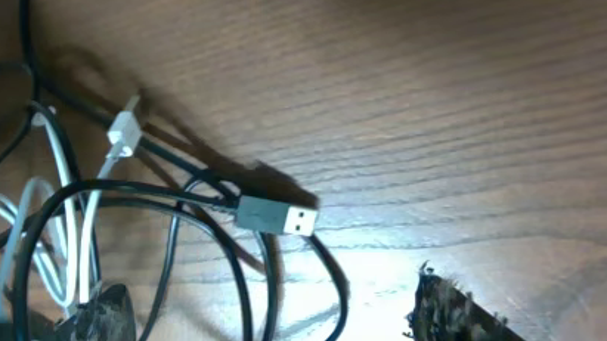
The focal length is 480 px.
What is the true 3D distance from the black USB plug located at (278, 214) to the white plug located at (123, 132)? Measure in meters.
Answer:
The distance is about 0.074 m.
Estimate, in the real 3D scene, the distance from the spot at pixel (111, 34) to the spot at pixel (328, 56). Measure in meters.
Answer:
They're about 0.097 m apart.
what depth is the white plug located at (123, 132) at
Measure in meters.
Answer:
It's about 0.196 m away.
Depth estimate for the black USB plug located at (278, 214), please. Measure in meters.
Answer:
The black USB plug located at (278, 214) sits about 0.204 m away.
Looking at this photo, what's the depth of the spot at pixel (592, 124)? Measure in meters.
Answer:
Depth: 0.184 m.
